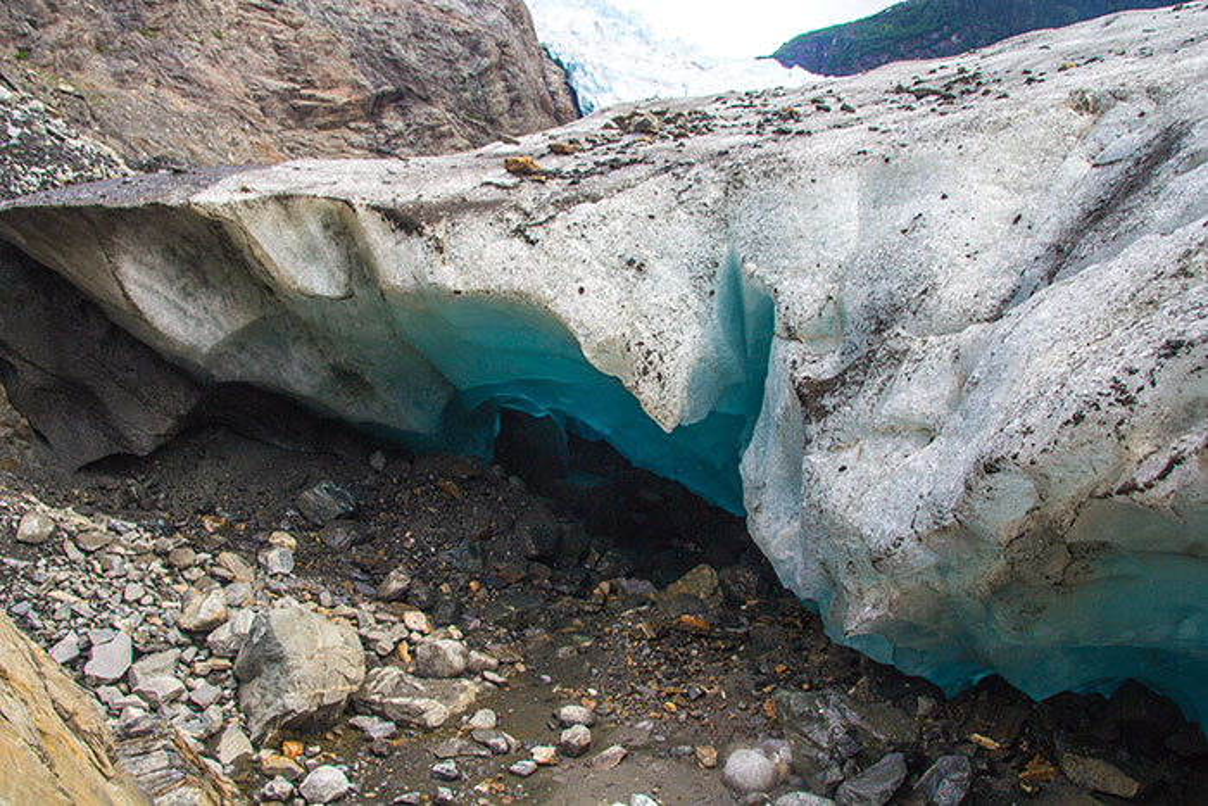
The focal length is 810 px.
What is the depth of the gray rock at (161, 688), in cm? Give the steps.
Edge pixels: (132, 692), (182, 682)
Real size ~ 18.7 cm
Size in pixels = sqrt((182 - 132)**2 + (692 - 682)**2) = 51 px
Distance = focal length * real size / size in pixels = 810 * 18.7 / 51 = 297.0 cm
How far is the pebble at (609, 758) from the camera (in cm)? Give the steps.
Edge pixels: (593, 767), (625, 747)
Real size ~ 13.6 cm
Size in pixels = sqrt((625 - 593)**2 + (767 - 747)**2) = 38 px
Distance = focal length * real size / size in pixels = 810 * 13.6 / 38 = 289.9 cm
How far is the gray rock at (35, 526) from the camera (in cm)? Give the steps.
Edge pixels: (16, 528), (55, 528)
Real size ~ 16.6 cm
Size in pixels = 55 - 16 = 39 px
Distance = focal length * real size / size in pixels = 810 * 16.6 / 39 = 344.8 cm
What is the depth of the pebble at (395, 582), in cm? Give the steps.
Edge pixels: (407, 569), (383, 601)
Real size ~ 19.3 cm
Size in pixels = sqrt((407 - 383)**2 + (601 - 569)**2) = 40 px
Distance = focal length * real size / size in pixels = 810 * 19.3 / 40 = 390.8 cm
